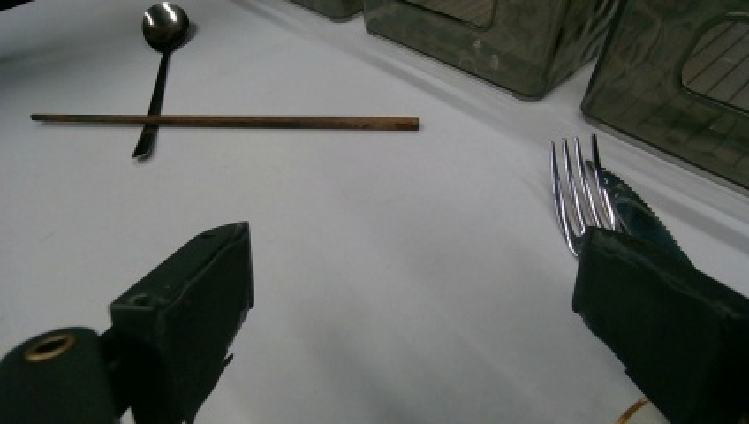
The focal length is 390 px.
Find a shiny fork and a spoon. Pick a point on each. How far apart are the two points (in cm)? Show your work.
Shiny fork: pixel (583, 207), depth ≈ 16.3 cm
Spoon: pixel (175, 25), depth ≈ 30.6 cm
Gap across the image ≈ 28.9 cm
Depth gap = 30.6 - 16.3 = 14.3 cm
Total distance = sqrt(gap across the image^2 + depth gap^2) = sqrt(28.9^2 + 14.3^2) = 32.2 cm
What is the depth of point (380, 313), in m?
0.144
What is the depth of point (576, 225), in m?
0.158
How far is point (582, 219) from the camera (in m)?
0.159
